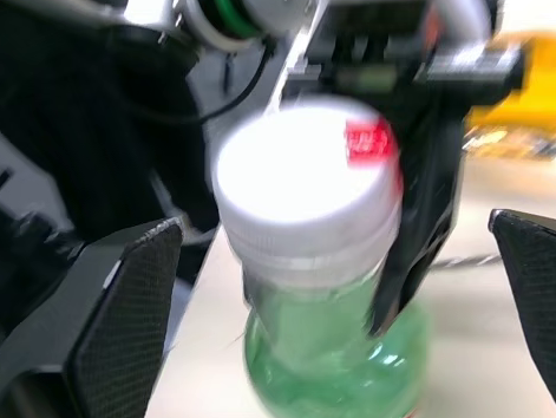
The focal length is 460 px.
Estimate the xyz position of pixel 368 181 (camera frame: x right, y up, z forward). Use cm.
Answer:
(1.7, 0.5, 8.4)

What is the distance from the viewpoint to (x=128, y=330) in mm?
73

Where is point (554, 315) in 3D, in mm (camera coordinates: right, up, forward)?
(48, -19, 79)

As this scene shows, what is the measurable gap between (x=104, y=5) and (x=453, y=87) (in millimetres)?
237

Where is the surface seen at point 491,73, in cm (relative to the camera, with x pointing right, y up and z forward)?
(6.1, 3.8, 12.8)

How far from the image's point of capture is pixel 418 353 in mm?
149

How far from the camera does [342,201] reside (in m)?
0.081

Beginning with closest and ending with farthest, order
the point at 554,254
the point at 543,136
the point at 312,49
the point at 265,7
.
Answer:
1. the point at 554,254
2. the point at 312,49
3. the point at 265,7
4. the point at 543,136

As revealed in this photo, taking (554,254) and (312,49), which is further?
(312,49)

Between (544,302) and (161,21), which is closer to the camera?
(544,302)

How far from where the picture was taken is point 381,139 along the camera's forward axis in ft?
0.299

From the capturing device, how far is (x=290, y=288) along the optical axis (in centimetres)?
9.4

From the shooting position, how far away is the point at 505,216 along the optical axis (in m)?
0.094

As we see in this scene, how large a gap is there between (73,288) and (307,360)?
73 mm

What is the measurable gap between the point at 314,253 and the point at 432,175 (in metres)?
0.067

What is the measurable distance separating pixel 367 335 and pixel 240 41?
21.5 centimetres

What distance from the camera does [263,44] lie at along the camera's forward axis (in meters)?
0.307

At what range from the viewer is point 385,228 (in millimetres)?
92

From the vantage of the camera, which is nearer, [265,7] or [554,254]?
[554,254]

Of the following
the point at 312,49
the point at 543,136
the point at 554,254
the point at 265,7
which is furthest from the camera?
the point at 543,136

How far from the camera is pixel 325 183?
0.085 m

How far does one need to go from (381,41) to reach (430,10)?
17 mm

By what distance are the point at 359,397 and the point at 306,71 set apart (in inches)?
4.08
